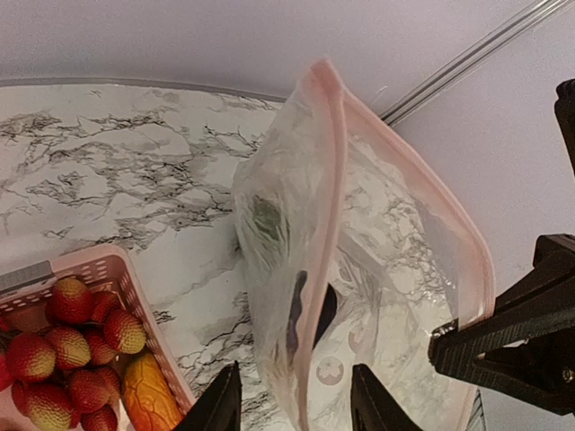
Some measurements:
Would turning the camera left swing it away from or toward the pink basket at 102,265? toward
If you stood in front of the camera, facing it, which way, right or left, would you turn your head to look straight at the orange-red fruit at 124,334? right
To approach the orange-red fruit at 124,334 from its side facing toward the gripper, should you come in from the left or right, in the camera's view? right
